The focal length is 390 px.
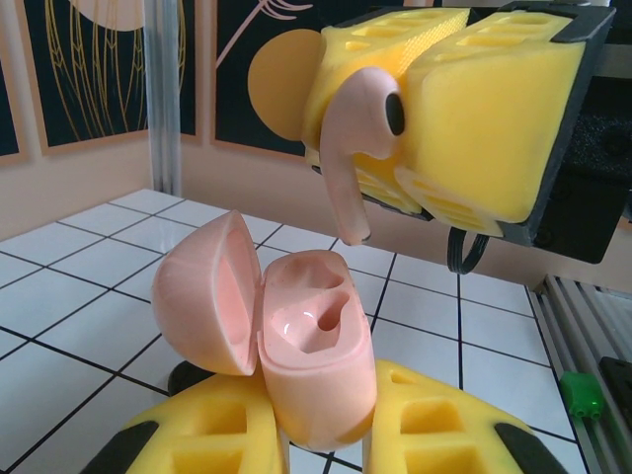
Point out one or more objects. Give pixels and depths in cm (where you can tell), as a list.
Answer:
- pale pink earbud [355,138]: 6.6 cm
- open charging case [311,346]

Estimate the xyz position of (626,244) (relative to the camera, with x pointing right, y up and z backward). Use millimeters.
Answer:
(478, -8, -591)

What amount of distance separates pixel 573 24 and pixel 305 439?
3.91 inches

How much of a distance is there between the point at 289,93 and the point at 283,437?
0.67 m

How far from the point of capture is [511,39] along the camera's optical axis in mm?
76

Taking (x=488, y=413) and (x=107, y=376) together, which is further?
(x=107, y=376)

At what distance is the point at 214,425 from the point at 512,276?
0.69 m

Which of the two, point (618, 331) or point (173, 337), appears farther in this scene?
point (618, 331)

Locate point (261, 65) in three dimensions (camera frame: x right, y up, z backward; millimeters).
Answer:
(-91, 300, -672)

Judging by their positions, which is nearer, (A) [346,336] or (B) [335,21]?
(A) [346,336]

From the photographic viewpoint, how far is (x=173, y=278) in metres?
0.07

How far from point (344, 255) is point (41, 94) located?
0.48 metres

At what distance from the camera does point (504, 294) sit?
0.56 meters

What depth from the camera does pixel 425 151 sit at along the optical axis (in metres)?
0.06

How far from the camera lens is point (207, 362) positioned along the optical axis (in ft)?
0.22

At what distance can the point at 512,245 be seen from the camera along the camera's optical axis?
2.119ft

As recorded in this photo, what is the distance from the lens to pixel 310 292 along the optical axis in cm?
8.4

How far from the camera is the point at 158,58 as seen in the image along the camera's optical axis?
697 mm
